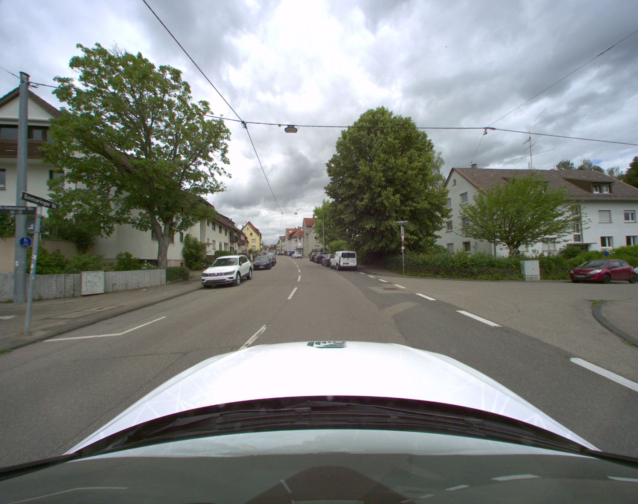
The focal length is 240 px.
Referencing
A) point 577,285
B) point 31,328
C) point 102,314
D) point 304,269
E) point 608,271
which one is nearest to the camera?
point 31,328

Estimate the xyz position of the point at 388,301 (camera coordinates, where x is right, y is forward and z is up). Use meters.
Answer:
(2.11, 7.72, -1.62)

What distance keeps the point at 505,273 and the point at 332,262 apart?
13884 millimetres

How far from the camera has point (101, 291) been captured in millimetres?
10943

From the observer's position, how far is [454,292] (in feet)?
31.5

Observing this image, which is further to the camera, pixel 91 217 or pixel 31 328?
pixel 91 217

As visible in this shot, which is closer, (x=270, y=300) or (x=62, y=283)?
(x=270, y=300)

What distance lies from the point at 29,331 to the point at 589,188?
1659 inches

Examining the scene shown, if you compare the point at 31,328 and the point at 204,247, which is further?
the point at 204,247

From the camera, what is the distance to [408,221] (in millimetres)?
20280

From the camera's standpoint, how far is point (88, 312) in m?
7.55

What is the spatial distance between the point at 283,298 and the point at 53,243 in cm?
1347

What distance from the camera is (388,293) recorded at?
30.3 feet

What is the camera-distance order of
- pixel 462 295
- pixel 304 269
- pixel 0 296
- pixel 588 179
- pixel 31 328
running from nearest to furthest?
pixel 31 328, pixel 462 295, pixel 0 296, pixel 304 269, pixel 588 179

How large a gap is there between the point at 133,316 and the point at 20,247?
9.24 metres

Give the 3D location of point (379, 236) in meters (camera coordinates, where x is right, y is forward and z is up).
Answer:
(4.89, 20.82, 1.22)

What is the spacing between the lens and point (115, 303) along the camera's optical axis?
29.4ft

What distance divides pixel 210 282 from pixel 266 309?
686cm

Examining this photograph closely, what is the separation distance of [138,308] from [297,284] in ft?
21.0

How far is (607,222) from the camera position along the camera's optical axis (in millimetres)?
25250

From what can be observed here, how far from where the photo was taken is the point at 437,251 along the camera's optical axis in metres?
20.9

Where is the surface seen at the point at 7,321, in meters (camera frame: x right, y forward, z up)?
(-8.69, 6.57, -1.93)

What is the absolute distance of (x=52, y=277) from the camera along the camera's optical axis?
410 inches
